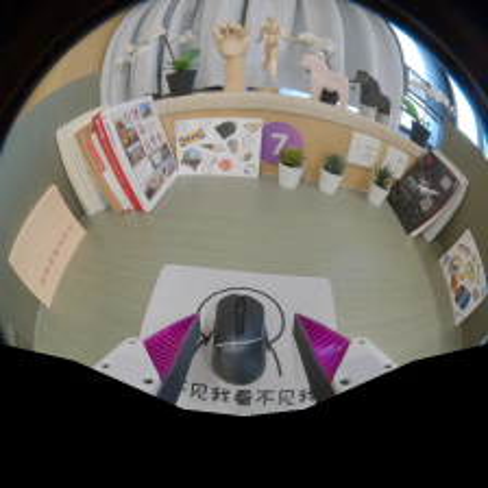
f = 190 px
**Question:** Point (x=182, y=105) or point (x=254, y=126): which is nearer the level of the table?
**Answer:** Point (x=254, y=126)

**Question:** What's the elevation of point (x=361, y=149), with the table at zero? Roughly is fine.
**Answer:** 12 centimetres

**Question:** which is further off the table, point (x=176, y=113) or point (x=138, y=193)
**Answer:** Point (x=176, y=113)

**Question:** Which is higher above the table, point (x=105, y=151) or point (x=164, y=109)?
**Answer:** Point (x=164, y=109)

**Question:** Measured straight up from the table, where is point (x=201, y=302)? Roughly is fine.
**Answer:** 0 centimetres

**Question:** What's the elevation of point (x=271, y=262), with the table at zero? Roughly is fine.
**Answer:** 0 centimetres

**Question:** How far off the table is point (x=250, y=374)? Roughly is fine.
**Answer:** 3 centimetres

